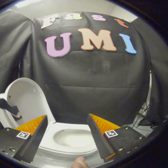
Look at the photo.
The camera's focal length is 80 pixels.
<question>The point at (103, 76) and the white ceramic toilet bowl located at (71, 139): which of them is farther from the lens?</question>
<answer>the point at (103, 76)</answer>
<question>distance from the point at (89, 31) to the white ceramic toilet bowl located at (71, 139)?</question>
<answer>about 1.165 metres</answer>
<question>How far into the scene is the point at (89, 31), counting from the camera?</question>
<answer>about 0.663 metres</answer>
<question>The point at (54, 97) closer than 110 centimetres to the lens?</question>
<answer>yes</answer>
